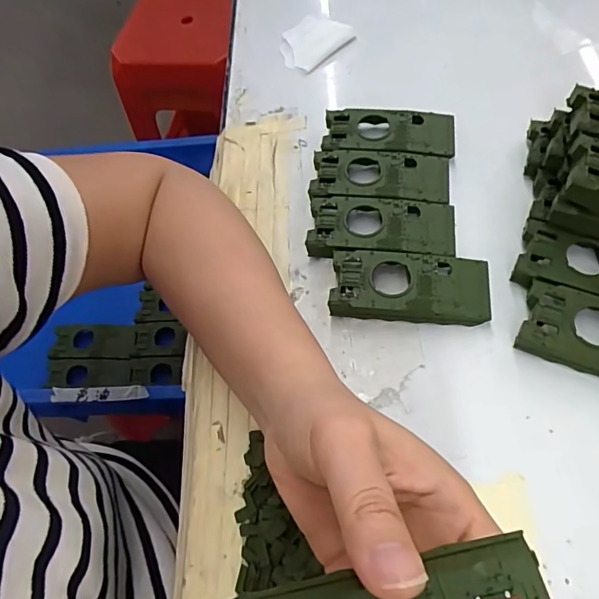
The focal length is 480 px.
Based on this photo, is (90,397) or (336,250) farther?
(90,397)

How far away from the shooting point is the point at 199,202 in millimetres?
315

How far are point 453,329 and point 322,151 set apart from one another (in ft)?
0.58

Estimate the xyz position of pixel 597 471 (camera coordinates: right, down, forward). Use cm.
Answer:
(16.8, 9.7, 27.2)

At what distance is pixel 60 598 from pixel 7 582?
0.03 metres

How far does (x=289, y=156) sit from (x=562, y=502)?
1.051 ft

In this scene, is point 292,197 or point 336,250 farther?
point 292,197

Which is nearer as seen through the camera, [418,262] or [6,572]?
[6,572]

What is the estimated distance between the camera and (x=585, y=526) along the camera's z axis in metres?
0.26

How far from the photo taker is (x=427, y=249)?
338mm

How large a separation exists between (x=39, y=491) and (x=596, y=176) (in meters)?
0.37

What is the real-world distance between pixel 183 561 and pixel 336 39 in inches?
18.32

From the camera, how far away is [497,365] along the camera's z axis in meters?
0.31

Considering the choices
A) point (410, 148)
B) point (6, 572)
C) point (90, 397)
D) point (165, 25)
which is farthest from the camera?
point (165, 25)

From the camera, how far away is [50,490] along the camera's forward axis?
264 millimetres

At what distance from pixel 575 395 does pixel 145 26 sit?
3.400 ft

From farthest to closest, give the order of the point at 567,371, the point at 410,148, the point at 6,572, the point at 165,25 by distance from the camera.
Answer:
the point at 165,25 → the point at 410,148 → the point at 567,371 → the point at 6,572

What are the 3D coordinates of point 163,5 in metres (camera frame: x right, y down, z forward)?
(-0.274, -0.595, 0.972)

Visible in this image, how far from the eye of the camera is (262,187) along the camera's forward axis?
0.40 m

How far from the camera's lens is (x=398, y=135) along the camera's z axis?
0.39 meters

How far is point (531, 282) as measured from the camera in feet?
1.03

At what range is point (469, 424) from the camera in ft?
0.97

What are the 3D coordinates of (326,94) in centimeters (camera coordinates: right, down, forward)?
(2.5, -18.8, 44.0)
